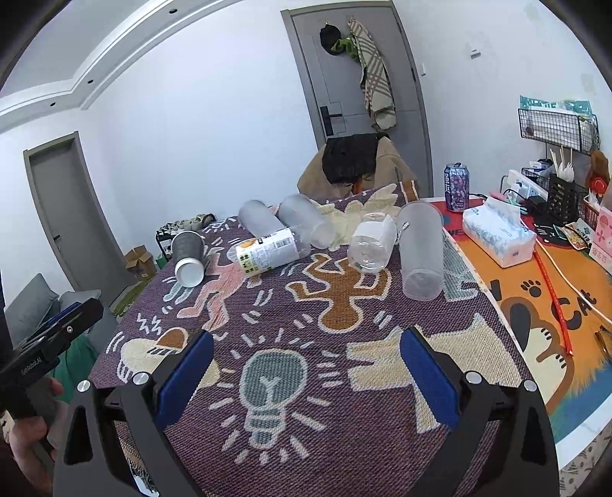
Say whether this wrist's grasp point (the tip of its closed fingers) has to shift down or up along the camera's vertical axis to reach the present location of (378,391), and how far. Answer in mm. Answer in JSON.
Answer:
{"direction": "down", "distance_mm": 92}

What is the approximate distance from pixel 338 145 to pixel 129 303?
2601 millimetres

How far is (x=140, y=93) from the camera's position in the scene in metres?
1.36

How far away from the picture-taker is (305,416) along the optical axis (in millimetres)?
195

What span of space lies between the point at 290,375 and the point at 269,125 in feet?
5.94

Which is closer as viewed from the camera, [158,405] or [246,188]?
[158,405]

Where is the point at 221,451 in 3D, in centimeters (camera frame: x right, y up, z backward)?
(-8.6, -19.2, -16.8)

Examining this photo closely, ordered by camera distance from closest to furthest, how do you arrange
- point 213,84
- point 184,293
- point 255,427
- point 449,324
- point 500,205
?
point 255,427, point 449,324, point 500,205, point 184,293, point 213,84

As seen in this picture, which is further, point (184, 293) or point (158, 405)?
point (184, 293)

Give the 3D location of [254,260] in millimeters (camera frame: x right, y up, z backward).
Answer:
(-90, 1, -403)

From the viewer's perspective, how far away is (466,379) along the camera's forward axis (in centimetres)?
6.2

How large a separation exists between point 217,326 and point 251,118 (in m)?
1.75

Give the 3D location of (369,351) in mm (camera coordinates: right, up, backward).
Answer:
(71, -101, -244)

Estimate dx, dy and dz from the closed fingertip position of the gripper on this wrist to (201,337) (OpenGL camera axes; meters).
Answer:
(-0.049, 0.001, 0.032)

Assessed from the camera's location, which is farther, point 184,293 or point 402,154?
point 402,154

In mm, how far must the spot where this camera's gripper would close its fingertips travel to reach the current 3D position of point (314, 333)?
168

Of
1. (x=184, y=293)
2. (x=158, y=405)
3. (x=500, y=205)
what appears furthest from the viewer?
(x=184, y=293)

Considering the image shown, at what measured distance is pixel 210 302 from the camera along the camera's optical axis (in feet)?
1.28

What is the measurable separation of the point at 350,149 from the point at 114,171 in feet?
8.11

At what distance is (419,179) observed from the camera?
5.534 feet

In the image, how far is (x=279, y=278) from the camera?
0.41 meters

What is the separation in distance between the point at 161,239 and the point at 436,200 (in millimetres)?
2253

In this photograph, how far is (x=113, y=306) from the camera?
2039 mm

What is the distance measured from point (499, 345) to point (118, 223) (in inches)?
125.37

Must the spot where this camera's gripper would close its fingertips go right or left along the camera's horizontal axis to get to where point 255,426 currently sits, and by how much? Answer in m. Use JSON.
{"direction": "left", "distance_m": 0.053}

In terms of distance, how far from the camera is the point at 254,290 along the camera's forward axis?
0.40m

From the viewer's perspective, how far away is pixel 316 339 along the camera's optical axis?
28.0cm
